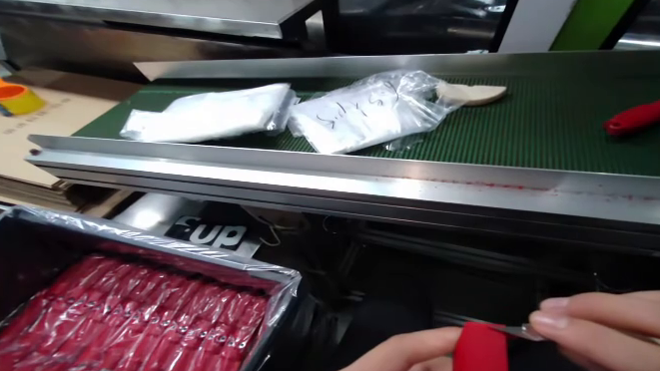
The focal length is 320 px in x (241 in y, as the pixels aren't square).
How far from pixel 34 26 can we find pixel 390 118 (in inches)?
39.77

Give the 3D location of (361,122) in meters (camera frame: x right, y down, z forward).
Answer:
(0.047, -0.119, 0.468)

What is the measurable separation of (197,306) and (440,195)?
1.611 ft

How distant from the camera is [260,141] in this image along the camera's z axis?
0.517 m

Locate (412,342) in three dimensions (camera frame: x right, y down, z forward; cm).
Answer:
(3.9, 9.8, 13.6)

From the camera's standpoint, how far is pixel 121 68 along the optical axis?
0.988 m

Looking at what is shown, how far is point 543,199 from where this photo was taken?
0.305 m

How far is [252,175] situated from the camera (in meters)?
0.470

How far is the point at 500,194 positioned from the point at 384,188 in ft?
0.414

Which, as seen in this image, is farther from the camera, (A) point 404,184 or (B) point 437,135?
(B) point 437,135

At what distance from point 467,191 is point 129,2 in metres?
0.794

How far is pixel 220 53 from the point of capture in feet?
2.596

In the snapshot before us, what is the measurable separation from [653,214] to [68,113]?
1.166 metres

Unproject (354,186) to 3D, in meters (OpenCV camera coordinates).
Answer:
(0.031, 0.002, 0.376)

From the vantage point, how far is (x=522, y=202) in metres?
0.310

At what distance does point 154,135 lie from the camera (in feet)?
1.774

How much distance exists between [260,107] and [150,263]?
0.441 m

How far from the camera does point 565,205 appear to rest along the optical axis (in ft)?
0.968

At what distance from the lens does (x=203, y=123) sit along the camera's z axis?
20.51 inches
